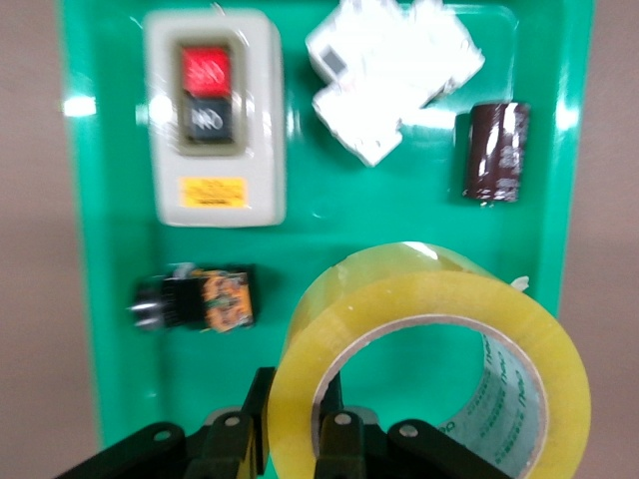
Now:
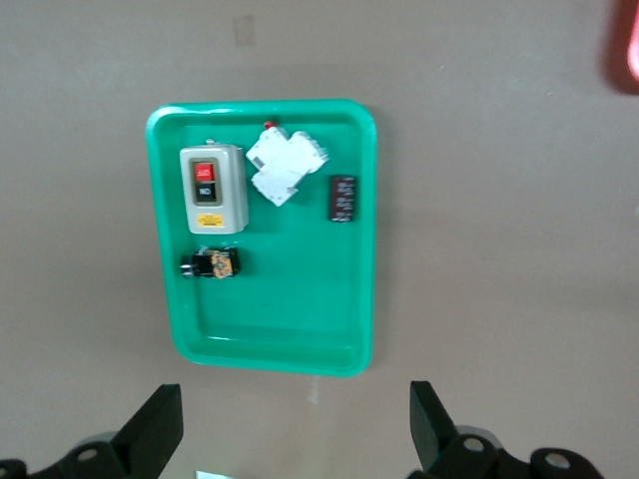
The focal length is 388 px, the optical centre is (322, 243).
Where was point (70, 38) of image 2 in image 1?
out of view
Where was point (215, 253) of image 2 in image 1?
[213, 276]
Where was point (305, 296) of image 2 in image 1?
[394, 364]
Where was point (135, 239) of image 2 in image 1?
[28, 253]
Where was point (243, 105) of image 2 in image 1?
out of view
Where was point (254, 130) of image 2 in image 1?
[310, 13]
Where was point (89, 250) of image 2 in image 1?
out of view
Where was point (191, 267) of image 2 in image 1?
[156, 308]
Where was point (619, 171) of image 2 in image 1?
out of view
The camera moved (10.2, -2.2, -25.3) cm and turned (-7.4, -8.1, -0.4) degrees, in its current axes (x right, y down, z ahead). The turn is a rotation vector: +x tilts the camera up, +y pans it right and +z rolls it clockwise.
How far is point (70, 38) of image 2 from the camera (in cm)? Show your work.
In image 1: out of view, so can't triangulate
Depth by eye: about 45.0 cm
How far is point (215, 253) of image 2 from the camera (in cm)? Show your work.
In image 1: (213, 276)
Lens distortion: small
With the camera's turn undone = (213, 276) rotated by (7.4, 8.1, 0.4) degrees = (271, 225)
Parallax in x = 271 - 215 = 56 px
Pixels from centre = 271 - 322 = -51 px
Depth = (focal length * move right - pixels from centre * move ahead) / parallax = (388 * 10.2 - (-51) * (-25.3)) / 56 = (3957.6 - 1290.3) / 56 = 2667.3 / 56 = 47.6 cm
